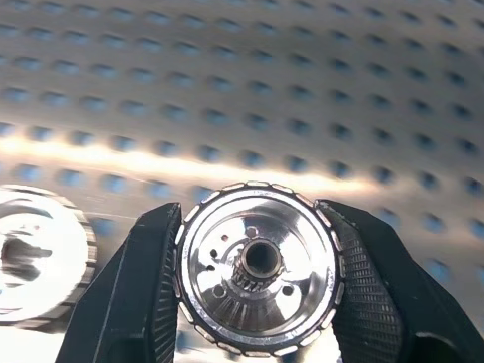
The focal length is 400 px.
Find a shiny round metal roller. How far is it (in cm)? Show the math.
Position in the image: (260, 289)
Edge pixels: (257, 182), (261, 355)
Apparent span = sqrt((261 - 257)^2 + (355 - 182)^2) = 173 px
Real span: about 3.7 cm
Depth = focal length * real span / apparent span = 400 * 3.7 / 173 = 8.6 cm
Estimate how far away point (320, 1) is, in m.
0.213
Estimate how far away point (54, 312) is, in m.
0.123
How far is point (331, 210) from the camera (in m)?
0.095
